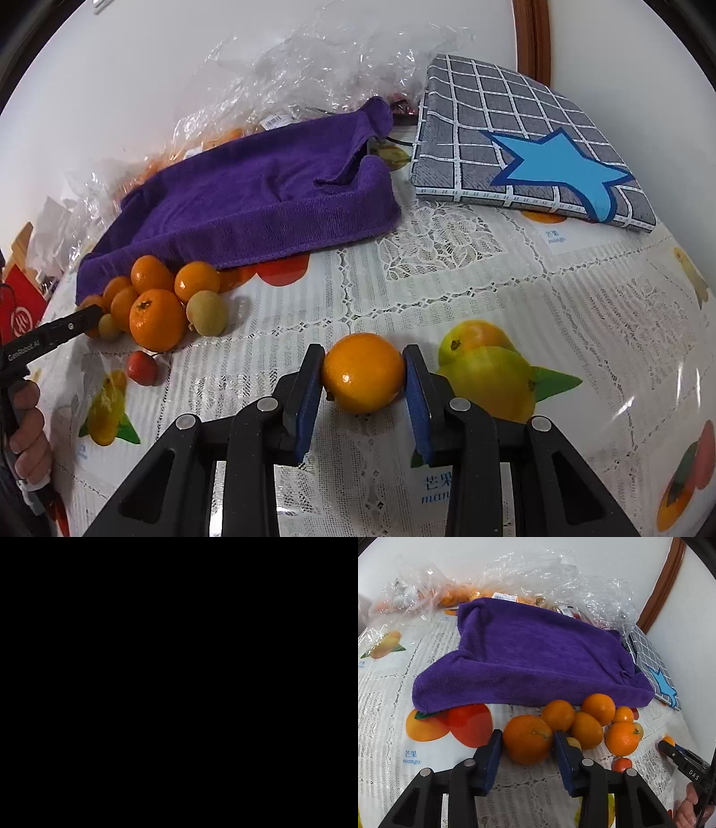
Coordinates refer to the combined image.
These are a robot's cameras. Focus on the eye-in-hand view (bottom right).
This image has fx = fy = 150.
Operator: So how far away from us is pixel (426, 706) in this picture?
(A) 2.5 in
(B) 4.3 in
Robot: (B)
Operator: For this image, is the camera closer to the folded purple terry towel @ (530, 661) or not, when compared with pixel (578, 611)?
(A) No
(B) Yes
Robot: (B)
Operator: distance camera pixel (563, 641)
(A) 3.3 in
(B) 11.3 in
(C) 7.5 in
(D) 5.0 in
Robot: (B)
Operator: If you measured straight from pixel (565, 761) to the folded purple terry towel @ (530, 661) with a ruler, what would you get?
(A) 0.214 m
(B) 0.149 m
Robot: (B)
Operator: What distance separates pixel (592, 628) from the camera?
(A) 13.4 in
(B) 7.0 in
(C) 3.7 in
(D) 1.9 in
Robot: (A)
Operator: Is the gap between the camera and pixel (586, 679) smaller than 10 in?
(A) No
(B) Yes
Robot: (B)
